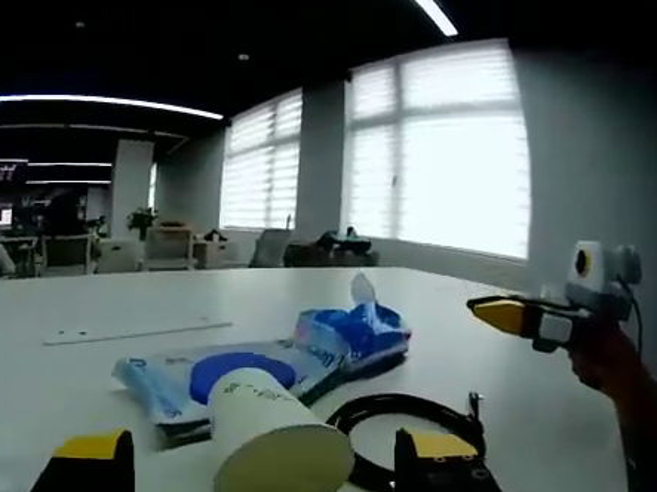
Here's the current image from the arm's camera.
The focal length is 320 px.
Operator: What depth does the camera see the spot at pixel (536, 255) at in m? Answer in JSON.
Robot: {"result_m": 1.80}
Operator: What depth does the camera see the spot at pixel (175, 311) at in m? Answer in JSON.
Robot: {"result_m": 0.50}
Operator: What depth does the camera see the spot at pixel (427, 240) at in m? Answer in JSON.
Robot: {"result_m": 2.41}
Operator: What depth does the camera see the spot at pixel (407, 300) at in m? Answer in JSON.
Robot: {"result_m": 0.86}
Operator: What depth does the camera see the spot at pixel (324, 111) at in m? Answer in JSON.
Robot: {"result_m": 3.25}
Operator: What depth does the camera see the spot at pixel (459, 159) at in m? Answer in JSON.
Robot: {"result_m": 2.24}
